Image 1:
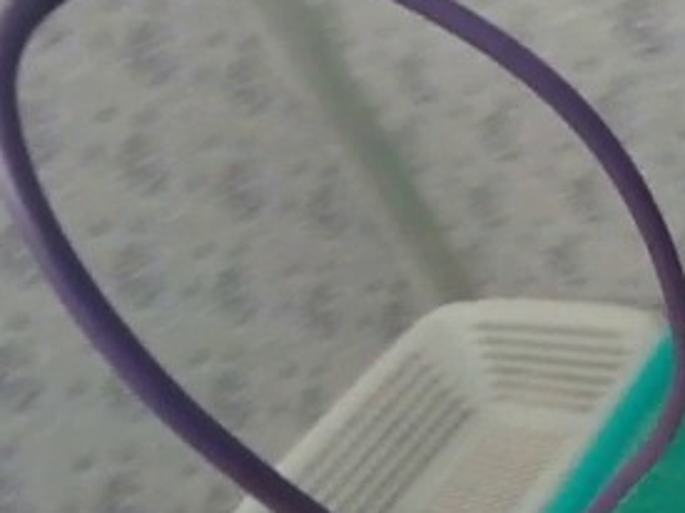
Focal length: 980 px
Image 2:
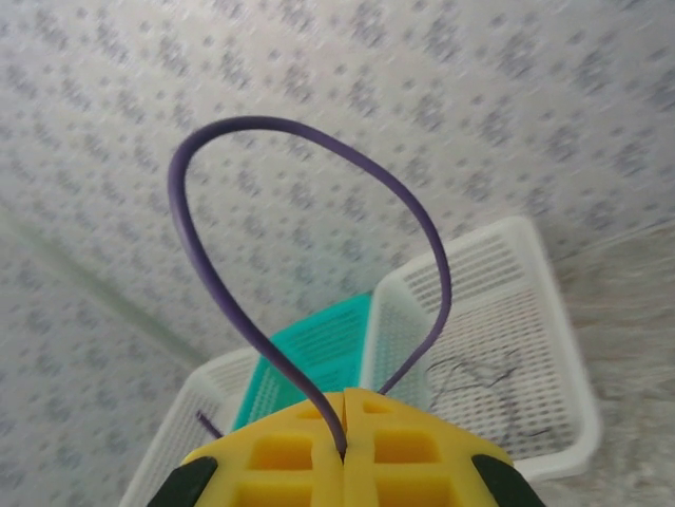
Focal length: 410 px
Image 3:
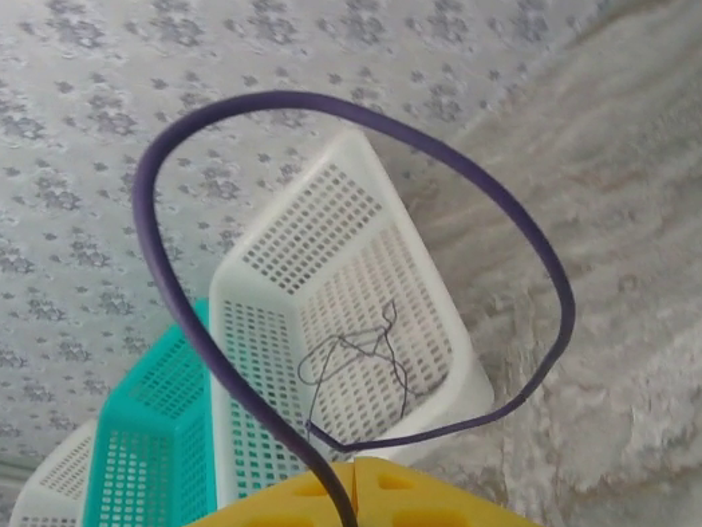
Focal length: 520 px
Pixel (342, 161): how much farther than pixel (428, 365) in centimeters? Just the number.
10.6

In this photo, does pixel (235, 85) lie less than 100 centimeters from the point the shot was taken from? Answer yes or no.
Yes

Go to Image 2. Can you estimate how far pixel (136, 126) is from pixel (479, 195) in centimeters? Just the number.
52.3

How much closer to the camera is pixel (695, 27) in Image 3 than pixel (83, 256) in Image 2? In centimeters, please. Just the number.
41.9

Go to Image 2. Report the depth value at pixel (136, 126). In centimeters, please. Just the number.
62.3

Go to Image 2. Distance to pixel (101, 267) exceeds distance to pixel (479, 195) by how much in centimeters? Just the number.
28.3

